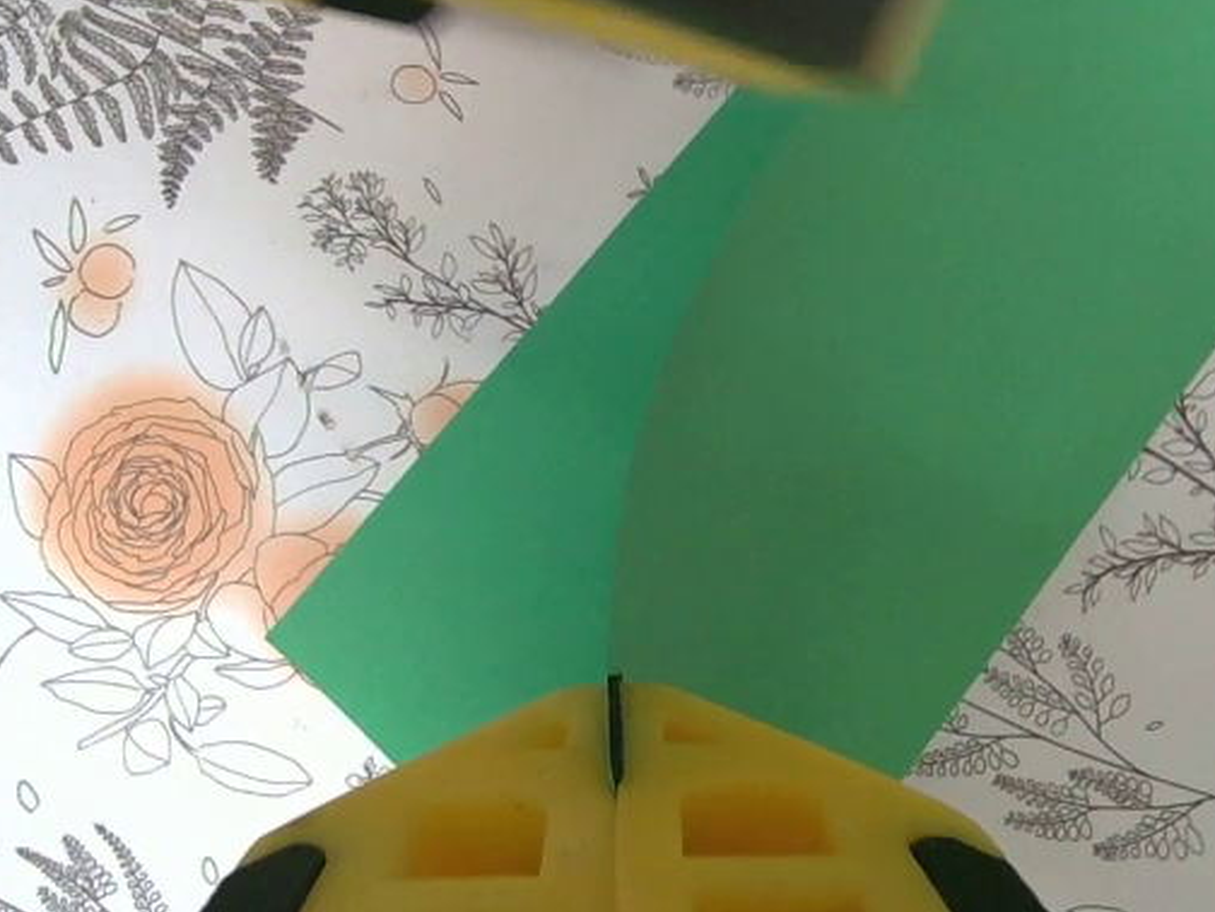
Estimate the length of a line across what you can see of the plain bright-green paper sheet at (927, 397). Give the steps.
Physical size ≈ 9.8 cm
Opposite edges: (666, 174), (1078, 527)
Size in the image = √((1078 − 666)² + (527 − 174)²) = 543 px
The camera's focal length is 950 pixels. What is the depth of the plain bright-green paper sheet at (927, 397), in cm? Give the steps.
Distance from the camera = focal length × physical size / size in the image = 950 × 9.8 / 543 = 17.1 cm
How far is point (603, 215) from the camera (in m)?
0.176
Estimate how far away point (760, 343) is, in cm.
16.9
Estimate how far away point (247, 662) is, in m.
0.165
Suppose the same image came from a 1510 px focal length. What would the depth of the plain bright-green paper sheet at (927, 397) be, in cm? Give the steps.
Distance from the camera = focal length × physical size / size in the image = 1510 × 9.8 / 543 = 27.3 cm
